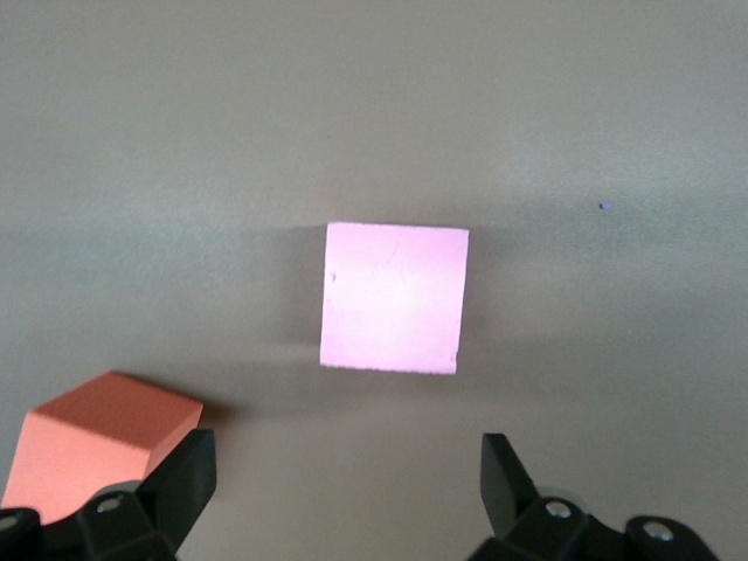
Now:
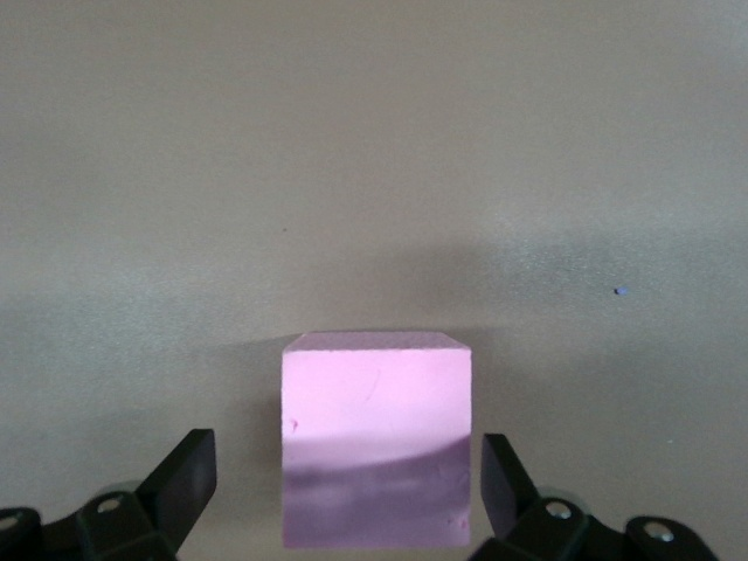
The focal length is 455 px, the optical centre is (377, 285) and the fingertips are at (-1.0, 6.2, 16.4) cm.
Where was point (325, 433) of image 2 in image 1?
[355, 285]
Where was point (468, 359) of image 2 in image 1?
[466, 237]
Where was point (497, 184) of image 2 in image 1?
[509, 107]
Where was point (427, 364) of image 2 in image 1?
[435, 238]
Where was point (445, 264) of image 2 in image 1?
[459, 173]
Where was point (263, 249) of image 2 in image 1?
[310, 152]
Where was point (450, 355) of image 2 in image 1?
[453, 234]
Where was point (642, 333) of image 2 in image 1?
[619, 242]
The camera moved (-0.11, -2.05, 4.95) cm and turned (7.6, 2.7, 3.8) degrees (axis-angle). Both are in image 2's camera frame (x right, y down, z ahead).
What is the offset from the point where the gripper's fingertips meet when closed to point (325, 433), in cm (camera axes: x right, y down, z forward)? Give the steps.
In image 1: (355, 285)
Lens distortion: small
With the camera's turn undone = (355, 285) rotated by (-7.6, -2.7, -3.8) degrees = (335, 348)
Shift in y = 348 - 433 = -85 px
Pixels from centre = 348 - 285 = 63 px
Depth = (focal length * move down - pixels from centre * move ahead) / shift = (455 * (-2.05) - 63 * 4.95) / (-85) = (-932.75 - 311.85) / (-85) = -1244.6 / (-85) = 14.6 cm
Right of the camera = (x - centre x) * depth / focal length = (325 - 377) * 14.6 / 455 = -1.7 cm
Down from the camera = (y - centre y) * depth / focal length = (433 - 285) * 14.6 / 455 = 4.7 cm
From the fingertips = (right, down, depth) - fingertips = (-1.7, 4.7, 14.6) - (-1.0, 6.2, 16.4) = (-0.7, -1.5, -1.8) cm
Is that point where the fingertips would close? maybe
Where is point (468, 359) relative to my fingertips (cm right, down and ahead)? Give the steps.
In image 1: (466, 237)
Lens distortion: small
With the camera's turn undone = (466, 237) rotated by (-7.6, -2.7, -3.8) degrees = (442, 293)
Shift in y = 293 - 359 = -66 px
Pixels from centre = 293 - 285 = 8 px
Depth = (focal length * move down - pixels from centre * move ahead) / shift = (455 * (-2.05) - 8 * 4.95) / (-66) = (-932.75 - 39.6) / (-66) = -972.35 / (-66) = 14.7 cm
Right of the camera = (x - centre x) * depth / focal length = (468 - 377) * 14.7 / 455 = 2.9 cm
Down from the camera = (y - centre y) * depth / focal length = (359 - 285) * 14.7 / 455 = 2.4 cm
From the fingertips = (right, down, depth) - fingertips = (2.9, 2.4, 14.7) - (-1.0, 6.2, 16.4) = (3.9, -3.8, -1.7) cm
Is that point where the fingertips would close? no
